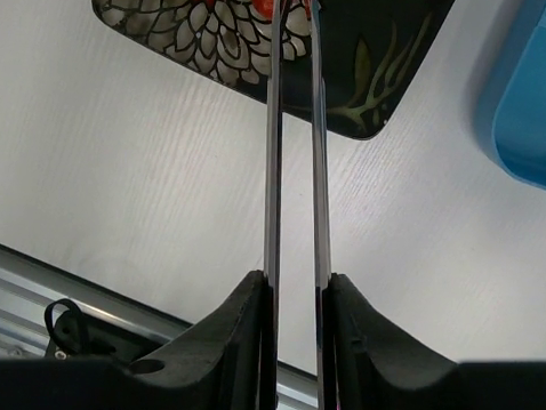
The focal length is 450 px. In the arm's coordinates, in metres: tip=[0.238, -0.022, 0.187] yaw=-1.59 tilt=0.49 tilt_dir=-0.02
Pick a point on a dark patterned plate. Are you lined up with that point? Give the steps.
Dark patterned plate: at (385, 0)
Spot straight below the gripper: (304, 161)
Gap right in the image ~ 0.048 m
Gap up in the image ~ 0.102 m
Image right, in the arm's axes = (cos(yaw), sin(yaw)) = (cos(-1.59), sin(-1.59)) = (-0.019, -1.000)
Image up, in the arm's axes = (-sin(yaw), cos(yaw)) = (1.000, -0.019)
Move = gap right * image right + gap up * image up = 0.048 * (-0.019, -1.000) + 0.102 * (1.000, -0.019) = (0.101, -0.050) m
New position = tip + move = (0.238, -0.022) + (0.101, -0.050) = (0.339, -0.072) m
Distance to move = sqrt(0.101**2 + (-0.050)**2) = 0.113 m
Lined up (within 0.02 m)? 0.113 >= 0.02, so no
